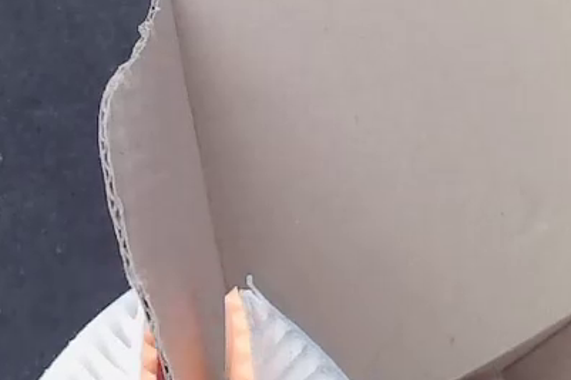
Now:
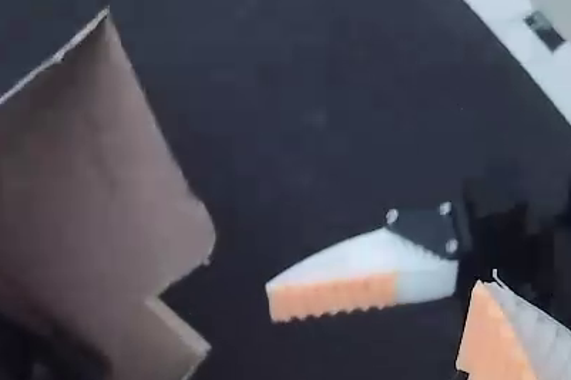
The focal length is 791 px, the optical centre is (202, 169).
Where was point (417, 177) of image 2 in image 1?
out of view
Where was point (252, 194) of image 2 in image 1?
out of view
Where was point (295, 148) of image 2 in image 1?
out of view
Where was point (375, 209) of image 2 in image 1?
out of view
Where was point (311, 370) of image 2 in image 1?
out of view
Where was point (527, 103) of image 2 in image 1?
out of view
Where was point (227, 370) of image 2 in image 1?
out of view
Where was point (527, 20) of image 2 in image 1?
out of view
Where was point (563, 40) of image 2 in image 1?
out of view
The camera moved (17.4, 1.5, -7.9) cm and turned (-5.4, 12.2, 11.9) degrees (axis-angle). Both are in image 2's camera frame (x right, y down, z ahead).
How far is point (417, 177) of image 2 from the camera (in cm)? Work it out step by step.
Match in image 1: out of view, so can't triangulate
Depth ≈ 53.9 cm
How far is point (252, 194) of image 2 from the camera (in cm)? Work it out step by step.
Match in image 1: out of view, so can't triangulate
Depth ≈ 48.5 cm
